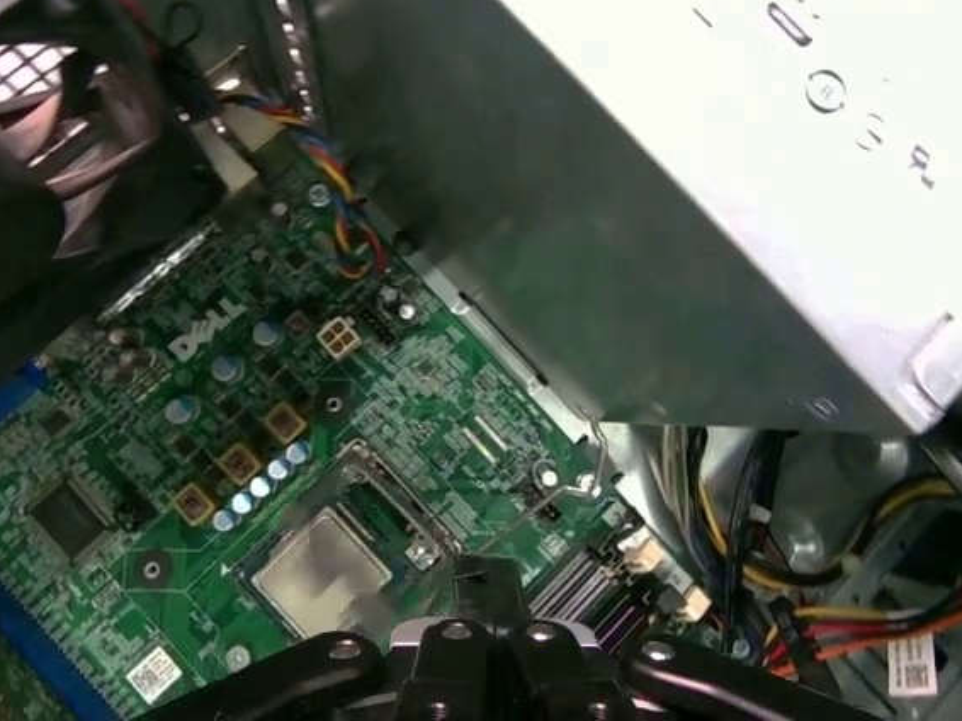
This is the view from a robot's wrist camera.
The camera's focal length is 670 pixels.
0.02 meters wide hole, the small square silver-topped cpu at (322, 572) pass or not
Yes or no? no
